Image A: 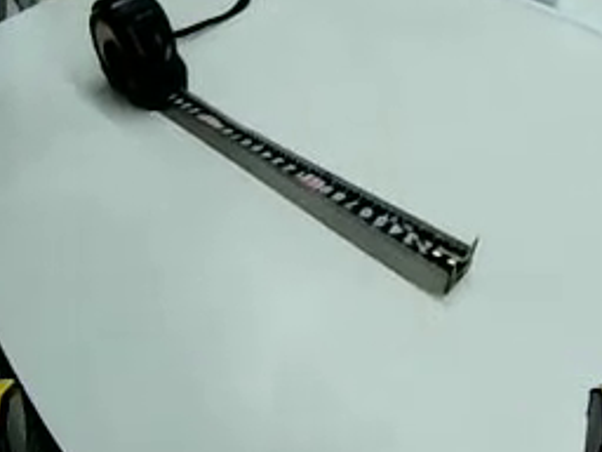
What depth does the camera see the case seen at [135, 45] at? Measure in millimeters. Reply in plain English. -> Roughly 332 mm from the viewpoint.
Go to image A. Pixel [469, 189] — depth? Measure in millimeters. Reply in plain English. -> Its depth is about 292 mm.
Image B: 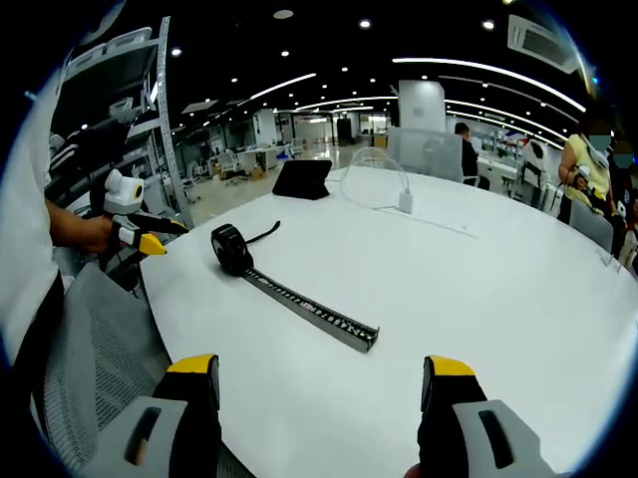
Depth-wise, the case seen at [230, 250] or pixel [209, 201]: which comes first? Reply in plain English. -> Should be the case seen at [230, 250].
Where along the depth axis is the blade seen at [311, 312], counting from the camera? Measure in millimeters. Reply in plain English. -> Looks like 266 mm.
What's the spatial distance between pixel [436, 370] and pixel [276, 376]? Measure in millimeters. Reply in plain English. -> About 176 mm apart.
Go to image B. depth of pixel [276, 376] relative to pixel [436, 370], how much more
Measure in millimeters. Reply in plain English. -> Approximately 116 mm.
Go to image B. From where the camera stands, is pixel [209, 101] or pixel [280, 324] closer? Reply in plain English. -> Pixel [280, 324].
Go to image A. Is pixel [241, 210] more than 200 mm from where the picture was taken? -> Yes.
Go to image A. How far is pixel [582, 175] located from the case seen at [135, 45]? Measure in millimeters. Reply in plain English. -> I'd say 327 mm.
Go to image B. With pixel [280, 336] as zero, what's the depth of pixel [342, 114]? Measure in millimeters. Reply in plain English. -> The gap is 4634 mm.
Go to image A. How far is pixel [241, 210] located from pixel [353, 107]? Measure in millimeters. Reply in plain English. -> It's about 124 mm.
